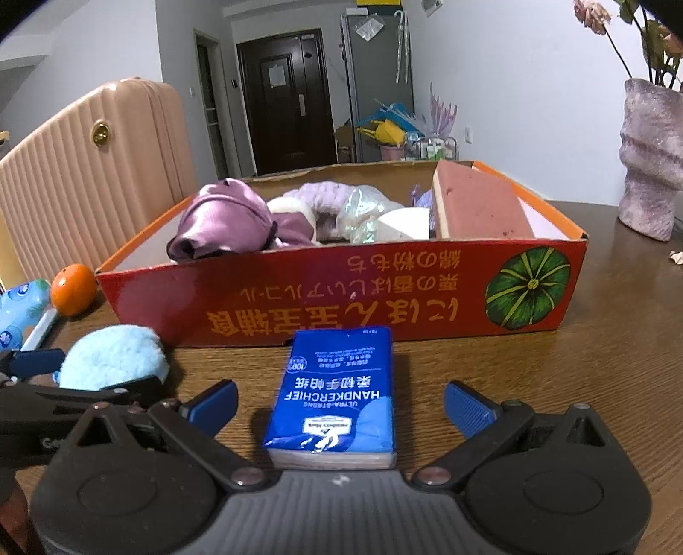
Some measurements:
I'm trying to figure out if the tissue pack at <337, 393> or the point at <161, 312> is closer to the camera. Which?
The tissue pack at <337, 393> sits closer.
distance from the box at <342, 299> to the tissue pack at <337, 393>, in centimetres?
Straight line: 5.7 cm.
Determine whether the point at <236, 74> is positioned farther from the camera than the point at <461, 362>.
Yes
the depth at the point at <105, 278>, in centimetres?
It's roughly 17.2 cm from the lens.
